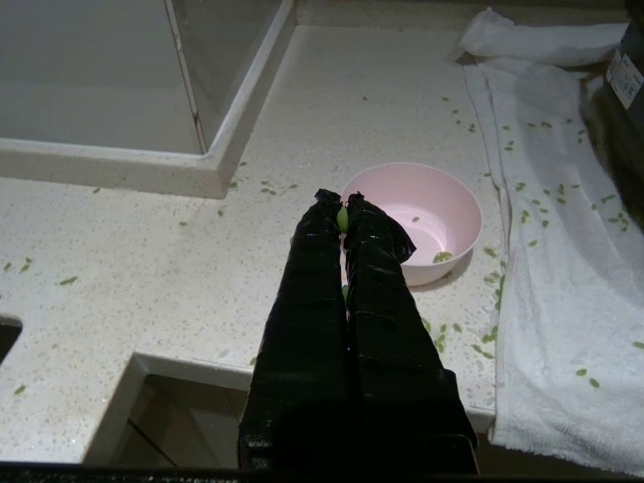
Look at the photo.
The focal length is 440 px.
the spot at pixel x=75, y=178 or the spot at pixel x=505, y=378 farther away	The spot at pixel x=75, y=178.
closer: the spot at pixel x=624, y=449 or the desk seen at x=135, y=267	The spot at pixel x=624, y=449.
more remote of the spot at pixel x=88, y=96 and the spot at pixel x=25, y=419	The spot at pixel x=88, y=96.
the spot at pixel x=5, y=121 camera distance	430 millimeters.
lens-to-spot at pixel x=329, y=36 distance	696 millimeters.
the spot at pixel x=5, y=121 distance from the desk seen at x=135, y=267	218 millimeters.
